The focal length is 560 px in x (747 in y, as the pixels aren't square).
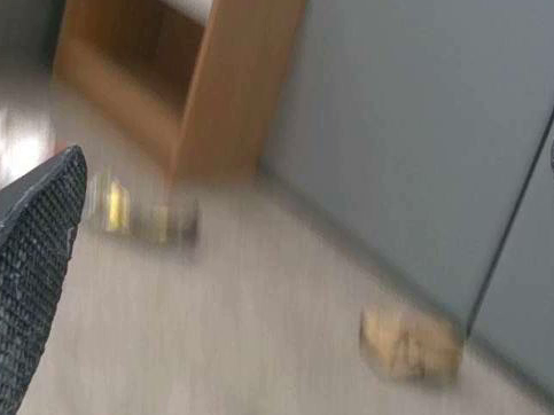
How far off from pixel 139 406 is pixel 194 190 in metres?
0.487

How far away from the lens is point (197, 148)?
1081 mm

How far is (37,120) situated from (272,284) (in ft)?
1.591

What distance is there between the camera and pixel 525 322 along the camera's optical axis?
99.3 cm

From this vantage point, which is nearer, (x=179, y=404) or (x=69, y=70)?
(x=179, y=404)

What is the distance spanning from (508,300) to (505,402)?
139mm

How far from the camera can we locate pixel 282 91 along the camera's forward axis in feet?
3.988

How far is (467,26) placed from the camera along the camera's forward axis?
0.938 meters

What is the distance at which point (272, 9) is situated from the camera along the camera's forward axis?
1.071 meters

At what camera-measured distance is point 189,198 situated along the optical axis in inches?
42.47

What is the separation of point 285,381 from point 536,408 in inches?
21.34

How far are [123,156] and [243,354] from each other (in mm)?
414

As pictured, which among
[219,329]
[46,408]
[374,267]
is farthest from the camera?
[374,267]

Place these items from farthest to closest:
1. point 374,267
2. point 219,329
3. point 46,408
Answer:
point 374,267 → point 219,329 → point 46,408

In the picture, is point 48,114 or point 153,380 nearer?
point 153,380

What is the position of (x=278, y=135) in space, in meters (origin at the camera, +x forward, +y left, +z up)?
(1.252, -0.002, 0.122)

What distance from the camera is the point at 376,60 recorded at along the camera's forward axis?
105.7 cm

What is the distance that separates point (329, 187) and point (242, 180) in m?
0.201

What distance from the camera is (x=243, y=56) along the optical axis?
42.05 inches

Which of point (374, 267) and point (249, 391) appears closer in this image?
point (249, 391)

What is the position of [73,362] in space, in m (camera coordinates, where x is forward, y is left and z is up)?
(0.659, 0.238, -0.135)

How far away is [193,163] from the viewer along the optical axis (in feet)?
3.556

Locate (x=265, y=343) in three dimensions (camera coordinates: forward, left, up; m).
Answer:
(0.873, 0.018, -0.156)
